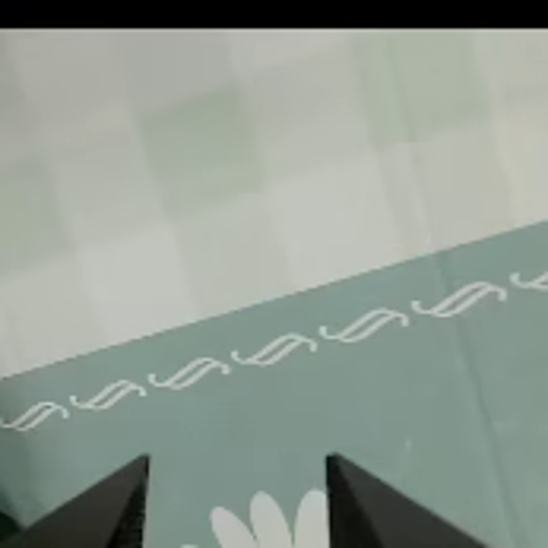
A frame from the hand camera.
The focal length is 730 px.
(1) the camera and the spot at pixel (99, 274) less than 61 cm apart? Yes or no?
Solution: Yes
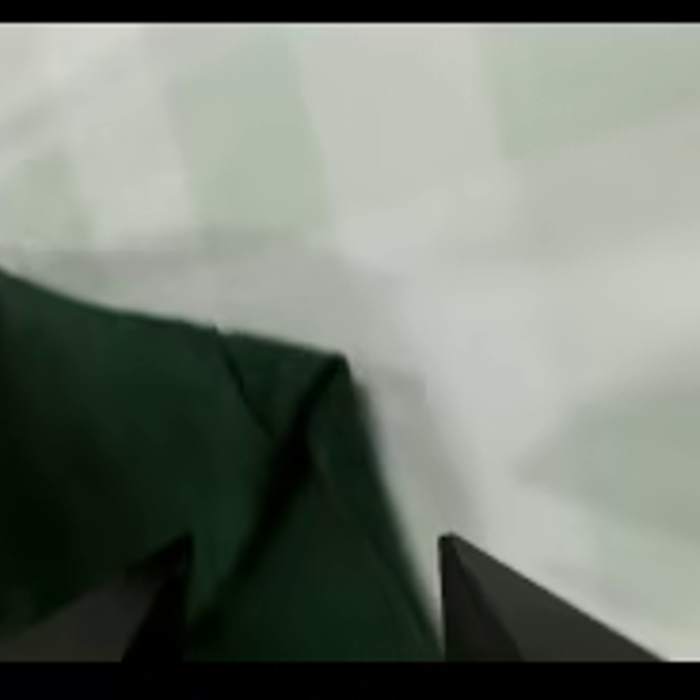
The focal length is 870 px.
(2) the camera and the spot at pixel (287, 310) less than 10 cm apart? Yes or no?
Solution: No
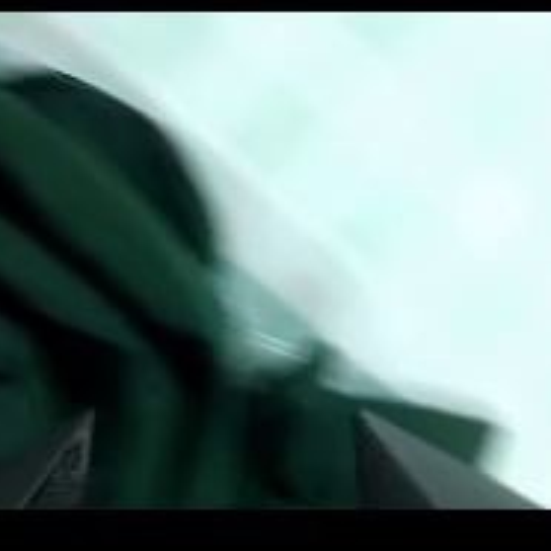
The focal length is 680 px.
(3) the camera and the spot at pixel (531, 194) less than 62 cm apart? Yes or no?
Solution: Yes
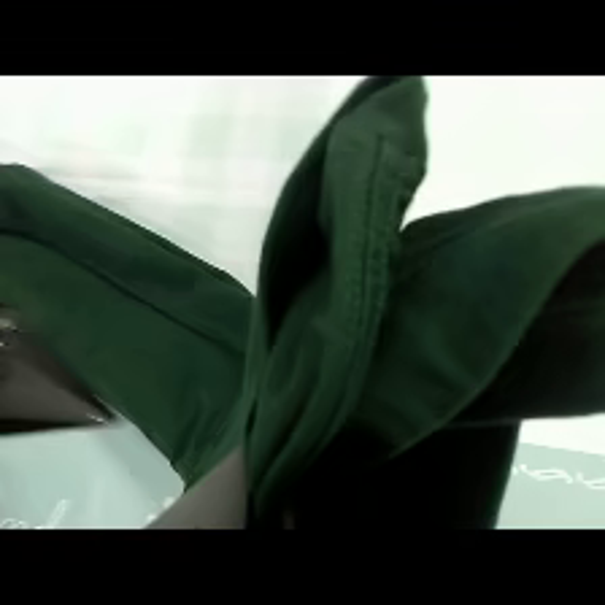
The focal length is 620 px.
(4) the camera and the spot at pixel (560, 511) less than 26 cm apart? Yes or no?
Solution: No
